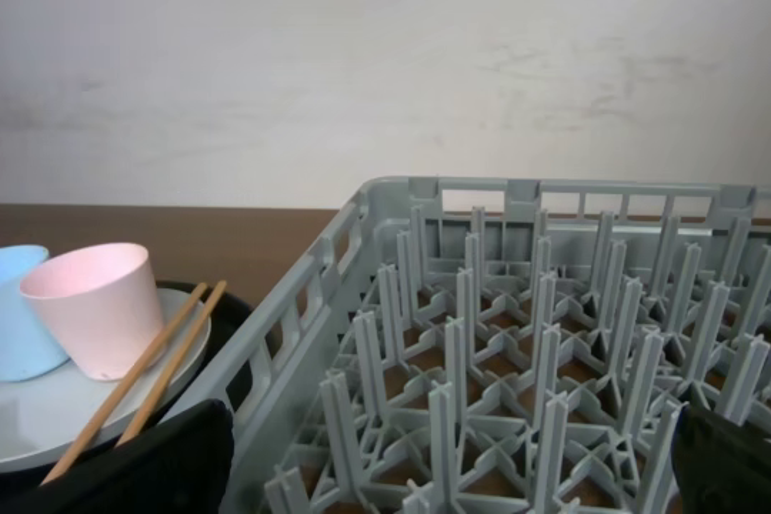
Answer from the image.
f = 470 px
[request] Tell the distance of the fingers tips to the blue cup.
[reply] Roughly 39.8 centimeters.
